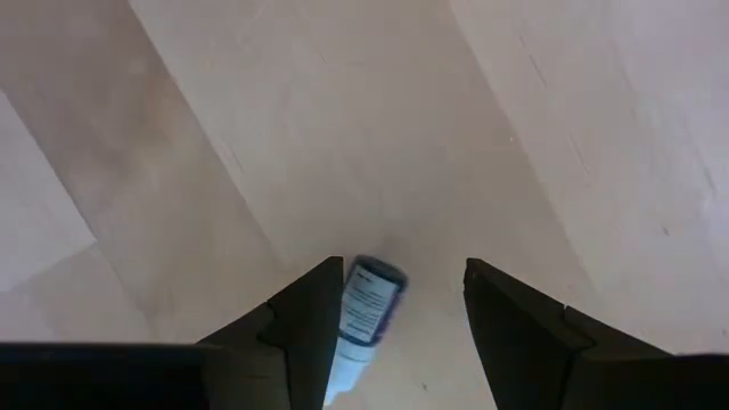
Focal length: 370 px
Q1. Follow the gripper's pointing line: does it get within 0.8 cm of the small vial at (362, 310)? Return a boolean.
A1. false

